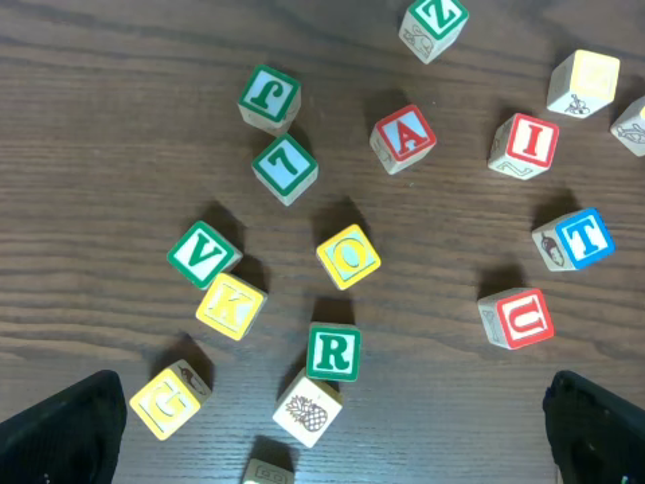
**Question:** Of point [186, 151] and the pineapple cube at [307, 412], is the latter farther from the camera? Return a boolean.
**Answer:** false

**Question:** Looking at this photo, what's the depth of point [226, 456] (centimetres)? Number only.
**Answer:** 27.5

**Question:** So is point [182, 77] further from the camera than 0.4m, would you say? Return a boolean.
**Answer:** false

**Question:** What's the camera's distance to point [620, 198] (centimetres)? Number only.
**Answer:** 29.8

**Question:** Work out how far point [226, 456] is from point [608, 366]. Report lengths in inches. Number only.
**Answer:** 10.1

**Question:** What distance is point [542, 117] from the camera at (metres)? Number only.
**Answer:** 0.302

